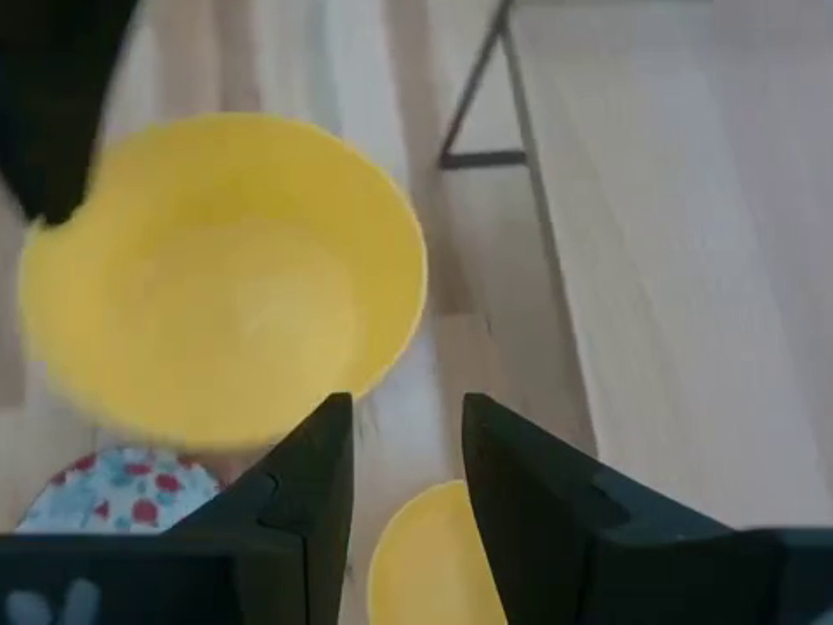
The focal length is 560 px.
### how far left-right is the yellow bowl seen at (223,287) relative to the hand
0.06 m left

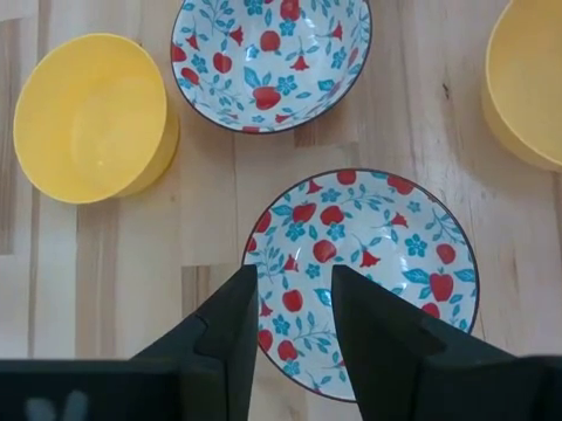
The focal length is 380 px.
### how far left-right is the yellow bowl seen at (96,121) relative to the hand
0.14 m left

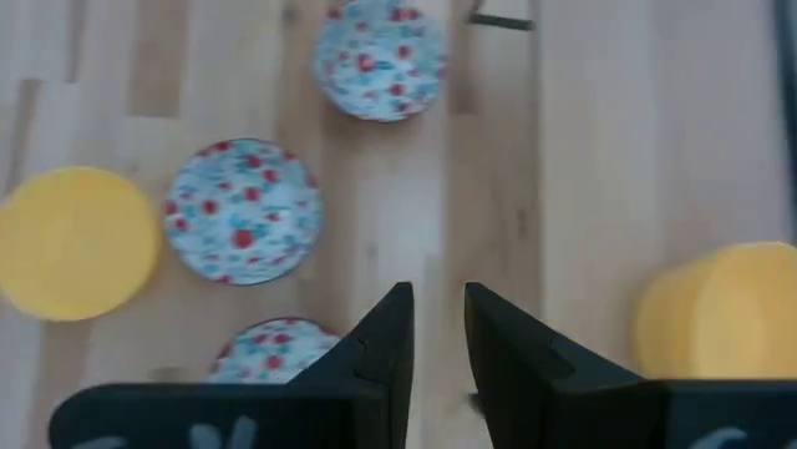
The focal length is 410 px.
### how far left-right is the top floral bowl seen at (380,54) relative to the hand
0.03 m left

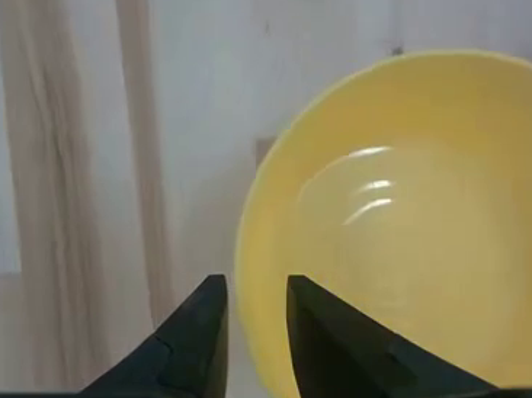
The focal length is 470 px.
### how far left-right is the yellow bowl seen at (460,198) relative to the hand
0.08 m right

